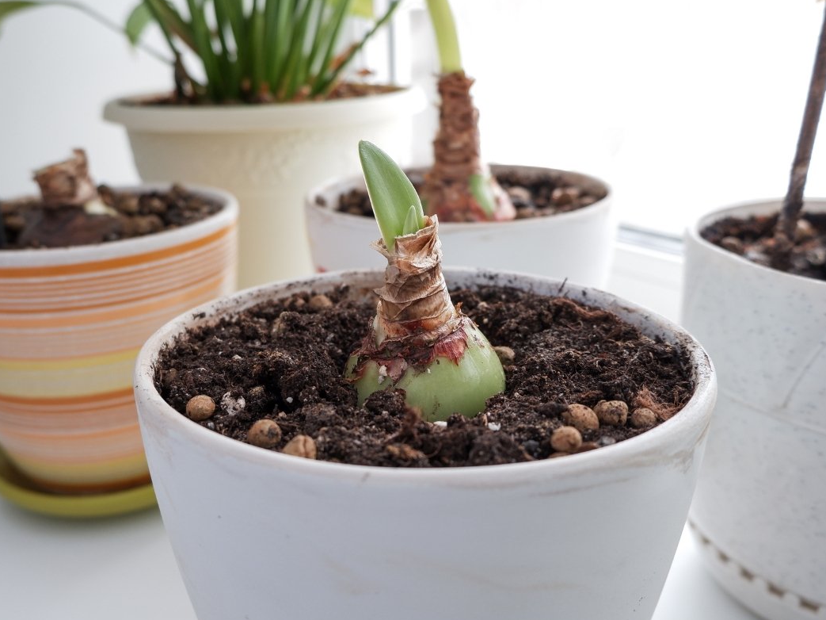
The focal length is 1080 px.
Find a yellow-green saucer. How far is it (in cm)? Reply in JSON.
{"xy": [58, 501], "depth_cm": 51.5}
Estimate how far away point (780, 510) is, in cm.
41.4
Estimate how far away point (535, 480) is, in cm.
29.1
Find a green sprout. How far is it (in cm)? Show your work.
Location: (417, 311)
Edges: (369, 142), (445, 419)
Apparent size = √((445 - 369)² + (419 - 142)²) = 287 px
True size ≈ 9.6 cm
Distance from the camera = focal length × true size / apparent size = 1080 × 9.6 / 287 = 36.1 cm
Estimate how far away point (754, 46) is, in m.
0.64
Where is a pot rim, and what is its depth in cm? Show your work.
Location: (434, 476)
Edges: (135, 384), (713, 399)
Apparent size = √((713 - 135)² + (399 - 384)²) = 578 px
True size ≈ 16.5 cm
Distance from the camera = focal length × true size / apparent size = 1080 × 16.5 / 578 = 30.8 cm
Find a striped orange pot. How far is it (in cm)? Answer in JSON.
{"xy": [71, 338], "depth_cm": 48.1}
